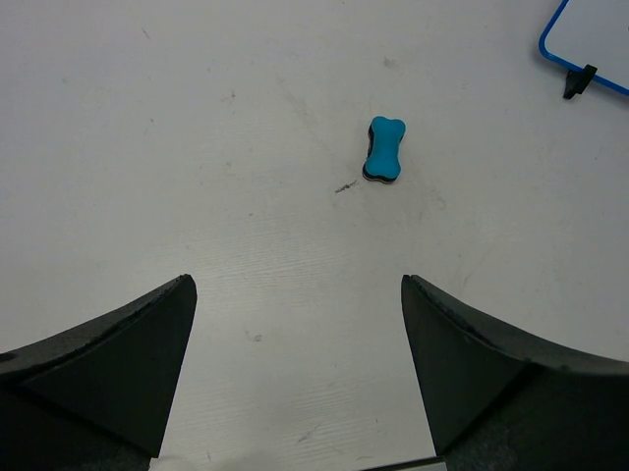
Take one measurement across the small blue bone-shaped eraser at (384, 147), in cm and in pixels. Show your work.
Physical span ≈ 6.9 cm
Edges: (380, 181), (389, 120)
Span in pixels = √((389 - 380)² + (181 - 120)²) = 62 px
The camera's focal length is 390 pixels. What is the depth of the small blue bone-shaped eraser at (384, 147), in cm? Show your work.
Distance = focal length · physical span / span in pixels = 390 · 6.9 / 62 = 43.4 cm
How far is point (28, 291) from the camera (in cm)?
38.4
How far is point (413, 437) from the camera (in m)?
0.378
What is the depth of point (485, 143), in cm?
45.2
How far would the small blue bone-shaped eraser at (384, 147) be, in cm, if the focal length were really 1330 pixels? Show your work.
Distance = focal length · physical span / span in pixels = 1330 · 6.9 / 62 = 148.0 cm
